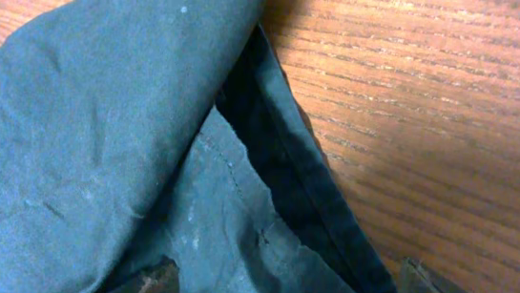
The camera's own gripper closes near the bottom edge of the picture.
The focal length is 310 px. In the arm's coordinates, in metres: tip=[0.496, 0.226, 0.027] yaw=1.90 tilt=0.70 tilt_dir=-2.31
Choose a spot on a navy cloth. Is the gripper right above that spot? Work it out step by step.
Navy cloth: at (154, 160)
Where the gripper would land: (304, 275)
Error right in the image ≈ -0.056 m
Error up in the image ≈ 0.042 m
Image right, in the arm's axes = (cos(yaw), sin(yaw)) = (cos(1.90), sin(1.90)) = (-0.323, 0.946)
Image up, in the arm's axes = (-sin(yaw), cos(yaw)) = (-0.946, -0.323)
Move = error right * image right + error up * image up = -0.056 * (-0.323, 0.946) + 0.042 * (-0.946, -0.323) = (-0.022, -0.067) m
Target = tip + move = (0.496, 0.226) + (-0.022, -0.067) = (0.474, 0.159) m
Distance to move = sqrt((-0.022)^2 + (-0.067)^2) = 0.071 m
Lined up (within 0.02 m)? 0.071 >= 0.02, so no
